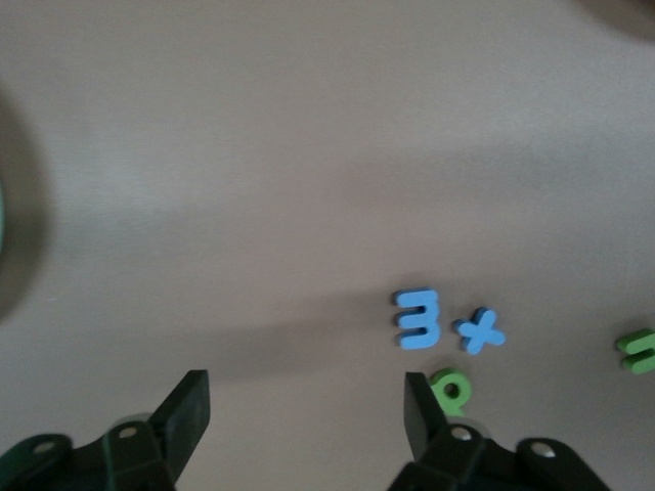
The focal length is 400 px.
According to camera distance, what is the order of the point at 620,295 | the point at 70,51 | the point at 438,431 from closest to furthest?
the point at 438,431
the point at 70,51
the point at 620,295

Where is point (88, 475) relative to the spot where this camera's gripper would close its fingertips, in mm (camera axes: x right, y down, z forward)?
(-52, -4, -63)

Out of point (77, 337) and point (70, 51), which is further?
point (77, 337)

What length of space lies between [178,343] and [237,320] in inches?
1.61

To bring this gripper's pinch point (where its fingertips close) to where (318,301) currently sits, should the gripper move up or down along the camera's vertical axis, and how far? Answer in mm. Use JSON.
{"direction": "up", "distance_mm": 31}

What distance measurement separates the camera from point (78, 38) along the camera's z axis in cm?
21.8

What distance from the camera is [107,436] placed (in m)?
0.108

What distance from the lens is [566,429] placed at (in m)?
0.262

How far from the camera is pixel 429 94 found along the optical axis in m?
0.225

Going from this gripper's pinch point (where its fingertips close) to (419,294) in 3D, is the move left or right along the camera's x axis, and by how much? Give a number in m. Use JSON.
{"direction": "right", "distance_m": 0.063}

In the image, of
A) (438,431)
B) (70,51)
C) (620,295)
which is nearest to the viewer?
(438,431)

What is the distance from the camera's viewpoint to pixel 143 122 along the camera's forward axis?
8.89 inches

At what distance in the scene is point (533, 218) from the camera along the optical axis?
238 mm

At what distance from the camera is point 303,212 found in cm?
23.6

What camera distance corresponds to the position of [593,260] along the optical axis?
0.796 feet

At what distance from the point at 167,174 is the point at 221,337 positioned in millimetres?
104

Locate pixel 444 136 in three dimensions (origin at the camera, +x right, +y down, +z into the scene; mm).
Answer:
(66, -66, 229)

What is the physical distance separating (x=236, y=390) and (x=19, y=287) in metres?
0.147

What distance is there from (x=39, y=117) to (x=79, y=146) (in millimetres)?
27

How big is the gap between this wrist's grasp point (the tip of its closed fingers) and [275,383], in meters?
0.096

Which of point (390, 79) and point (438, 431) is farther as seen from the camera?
point (390, 79)

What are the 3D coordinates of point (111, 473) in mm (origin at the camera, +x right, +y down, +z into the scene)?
(-49, 49, 87)

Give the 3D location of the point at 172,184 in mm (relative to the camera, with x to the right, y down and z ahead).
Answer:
(-93, -38, 232)

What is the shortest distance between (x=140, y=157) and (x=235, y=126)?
59mm

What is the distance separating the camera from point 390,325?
0.816 ft

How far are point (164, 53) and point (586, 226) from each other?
10.51 inches

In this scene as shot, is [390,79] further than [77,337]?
No
